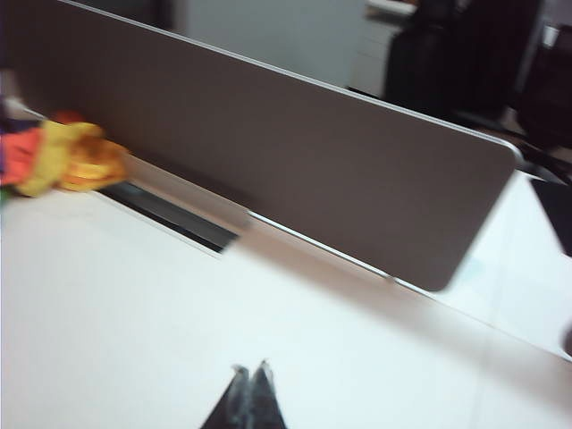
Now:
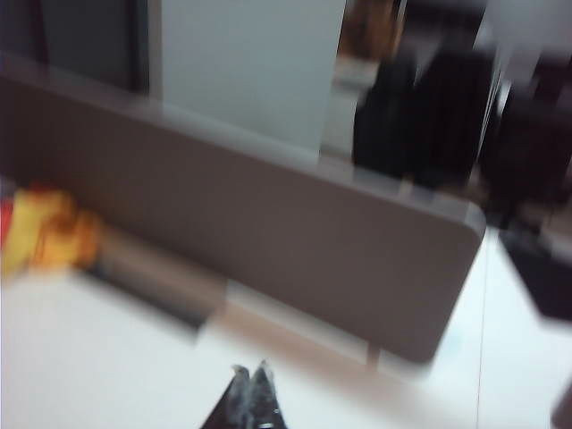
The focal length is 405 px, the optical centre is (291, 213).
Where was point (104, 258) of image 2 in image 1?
[129, 186]
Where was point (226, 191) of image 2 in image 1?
[248, 119]
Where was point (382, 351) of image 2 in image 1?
[396, 278]
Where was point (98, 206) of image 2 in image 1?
[122, 134]
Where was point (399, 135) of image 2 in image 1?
[431, 70]
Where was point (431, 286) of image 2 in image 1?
[452, 219]
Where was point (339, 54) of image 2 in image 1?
out of view
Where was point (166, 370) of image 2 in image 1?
[190, 290]
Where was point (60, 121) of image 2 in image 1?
[81, 44]
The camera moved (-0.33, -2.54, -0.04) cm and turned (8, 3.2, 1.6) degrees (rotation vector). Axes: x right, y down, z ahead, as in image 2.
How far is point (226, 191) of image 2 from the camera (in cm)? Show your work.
In image 1: (248, 119)
Lens distortion: small
Without the rotation = (248, 119) rotated by (-8, -3.2, -1.6) degrees = (224, 178)
Parallax in y = 178 − 191 = -13 px
Pixels from centre = 178 − 213 = -35 px
Depth = (focal length × move down − pixels from centre × move ahead) ÷ parallax = (405 × (-2.54) − (-35) × (-0.04)) ÷ (-13) = (-1028.7 − 1.4) ÷ (-13) = -1030.1 ÷ (-13) = 79.2 cm
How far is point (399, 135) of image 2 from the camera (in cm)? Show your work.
In image 1: (431, 70)
Lens distortion: small
Without the rotation = (431, 70) rotated by (-8, -3.2, -1.6) degrees = (398, 130)
Parallax in y = 130 − 135 = -5 px, too small to triangulate
Depth by eye ≈ 197.9 cm
